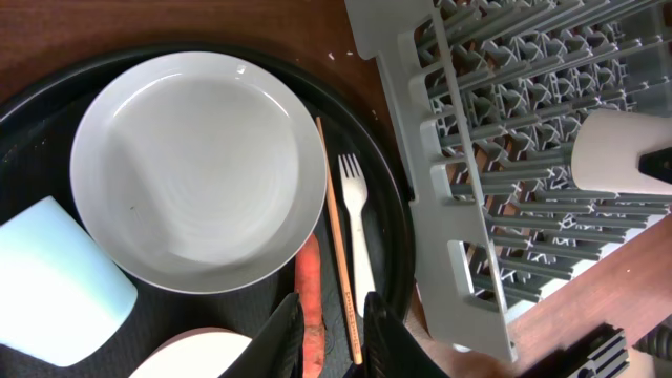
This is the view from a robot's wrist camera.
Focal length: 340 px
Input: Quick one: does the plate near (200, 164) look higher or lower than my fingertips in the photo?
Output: higher
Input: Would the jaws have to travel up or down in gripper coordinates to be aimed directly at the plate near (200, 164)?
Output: down
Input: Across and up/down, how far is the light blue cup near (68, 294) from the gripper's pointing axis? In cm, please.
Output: left: 15.1, down: 6.5
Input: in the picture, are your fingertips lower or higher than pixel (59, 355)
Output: higher
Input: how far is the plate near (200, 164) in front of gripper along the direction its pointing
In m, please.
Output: 0.186
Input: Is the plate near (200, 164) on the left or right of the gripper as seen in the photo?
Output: left
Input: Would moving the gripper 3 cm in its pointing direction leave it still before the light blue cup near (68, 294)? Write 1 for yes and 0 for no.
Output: 1
